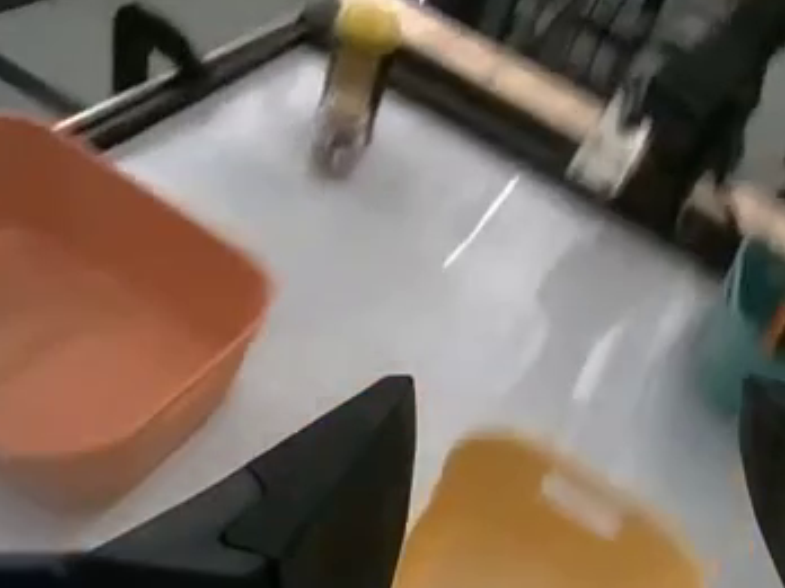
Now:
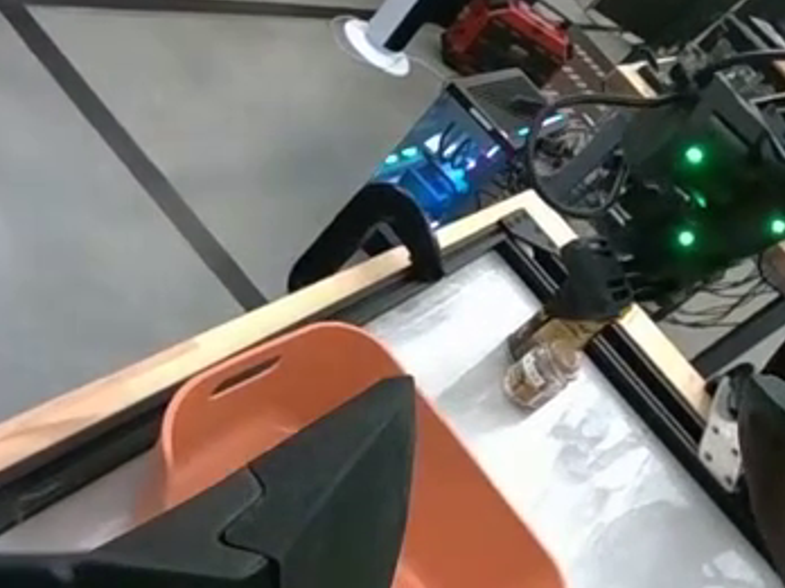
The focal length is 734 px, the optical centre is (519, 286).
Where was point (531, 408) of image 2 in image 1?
[341, 175]
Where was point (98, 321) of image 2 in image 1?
hidden
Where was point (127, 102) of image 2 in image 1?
[81, 80]
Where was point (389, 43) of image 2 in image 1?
out of view
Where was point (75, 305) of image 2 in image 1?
hidden
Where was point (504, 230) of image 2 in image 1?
[310, 24]
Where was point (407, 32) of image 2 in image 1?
out of view
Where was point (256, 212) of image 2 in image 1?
hidden
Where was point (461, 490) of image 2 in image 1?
[161, 234]
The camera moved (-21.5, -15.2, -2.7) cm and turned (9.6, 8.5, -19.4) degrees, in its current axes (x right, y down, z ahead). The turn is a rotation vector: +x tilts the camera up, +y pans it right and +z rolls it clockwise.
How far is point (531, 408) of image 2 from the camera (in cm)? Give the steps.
Match in image 1: (341, 175)
Lens distortion: small
Without the rotation = (341, 175) rotated by (-9.6, -8.5, 19.4) degrees = (255, 222)
Disparity in x = 255 - 531 = -276 px
Pixels from centre = 255 - 519 = -264 px
Depth = (focal length · move right - pixels from centre · move ahead) / disparity = (734 · (-21.5) - (-264) · (-2.7)) / (-276) = (-15781 - 712.8) / (-276) = -16493.8 / (-276) = 59.8 cm
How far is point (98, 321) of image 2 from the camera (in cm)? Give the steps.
Match in image 1: hidden, so can't triangulate
Estimated depth ≈ 134.4 cm
